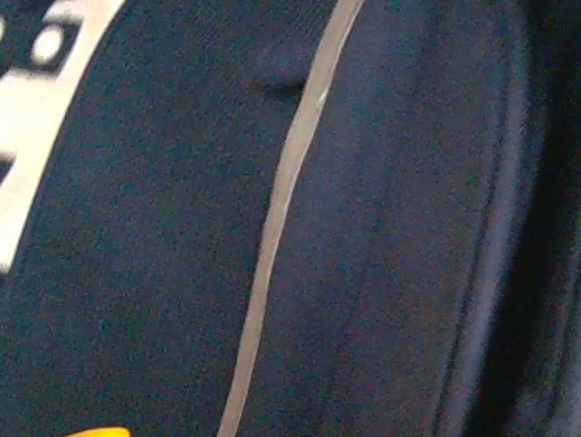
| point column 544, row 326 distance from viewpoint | 10.7 cm |
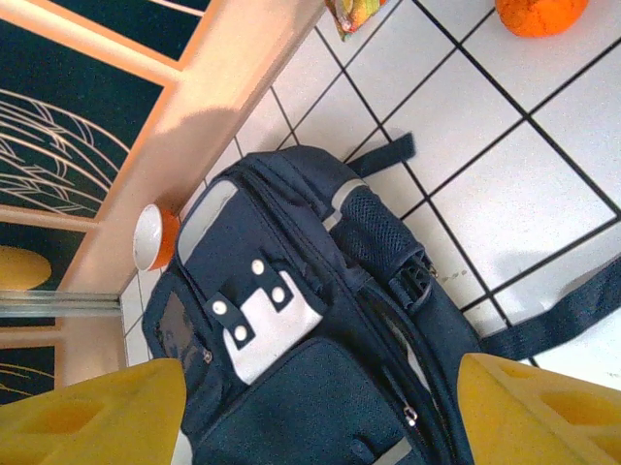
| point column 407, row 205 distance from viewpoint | 36.1 cm |
